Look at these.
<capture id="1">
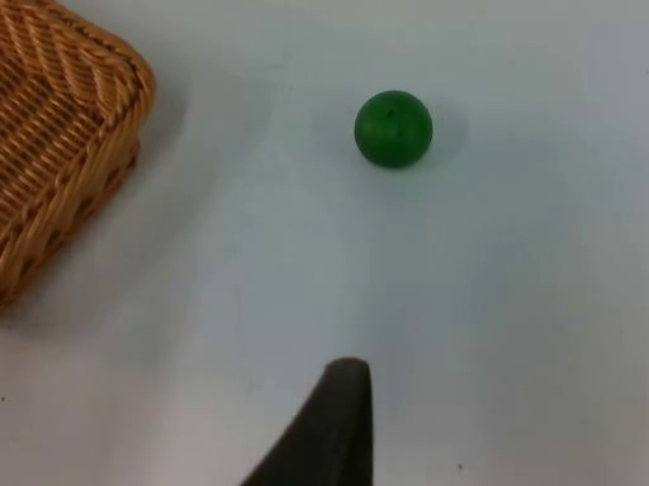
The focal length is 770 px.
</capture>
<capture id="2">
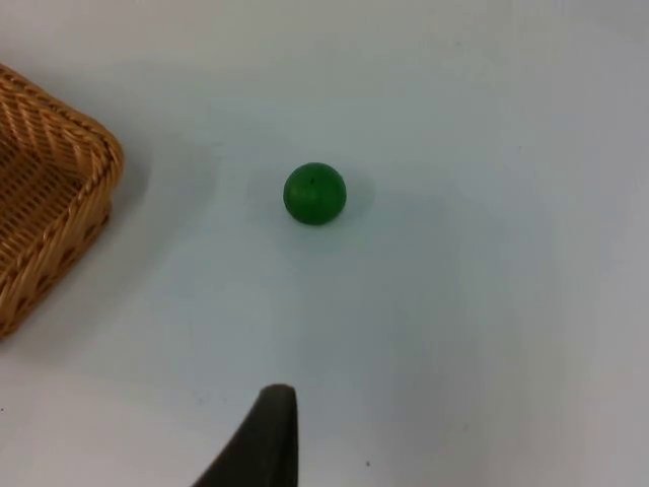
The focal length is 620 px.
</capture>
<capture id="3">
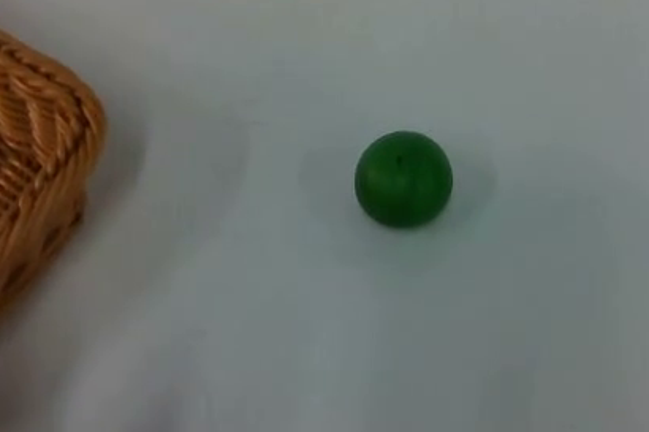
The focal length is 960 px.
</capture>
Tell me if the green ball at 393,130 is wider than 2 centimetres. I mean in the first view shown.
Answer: Yes
